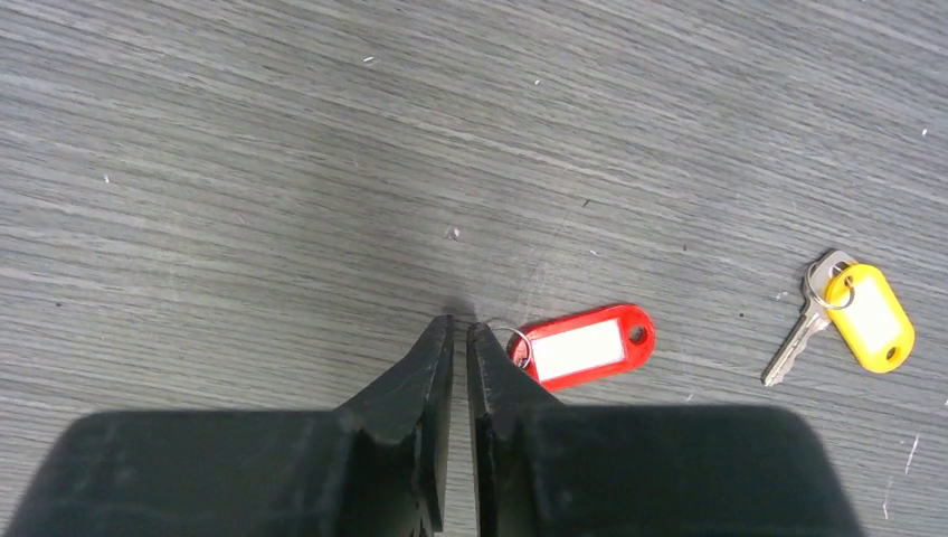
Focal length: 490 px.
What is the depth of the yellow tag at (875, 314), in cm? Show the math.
True size ~ 2.2 cm
Opposite edges: (843, 336), (897, 300)
Apparent size = sqrt((897 - 843)**2 + (336 - 300)**2) = 65 px
Depth = focal length * true size / apparent size = 490 * 2.2 / 65 = 16.6 cm
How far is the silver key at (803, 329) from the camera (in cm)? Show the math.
True size ~ 5.0 cm
Opposite edges: (780, 381), (838, 251)
Apparent size = sqrt((838 - 780)**2 + (381 - 251)**2) = 142 px
Depth = focal length * true size / apparent size = 490 * 5.0 / 142 = 17.3 cm
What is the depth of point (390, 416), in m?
0.08
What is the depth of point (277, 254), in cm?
14.0
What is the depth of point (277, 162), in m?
0.14
